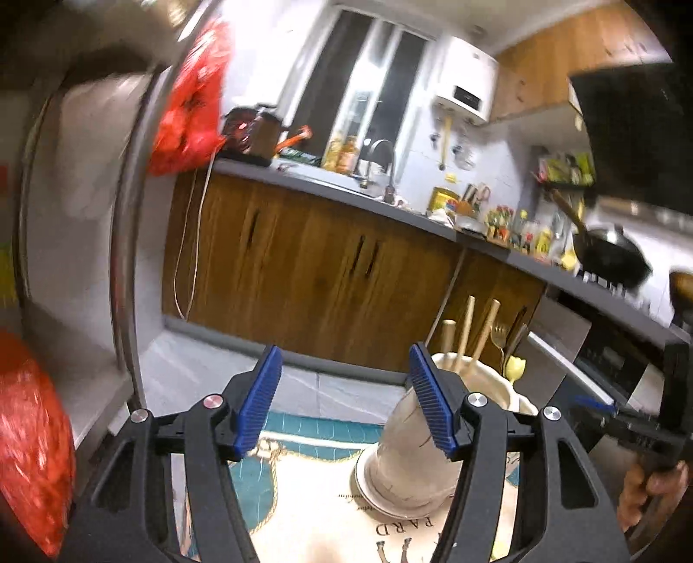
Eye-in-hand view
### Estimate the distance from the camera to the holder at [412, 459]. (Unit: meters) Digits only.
0.162

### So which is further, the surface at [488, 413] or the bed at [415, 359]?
Not in this picture

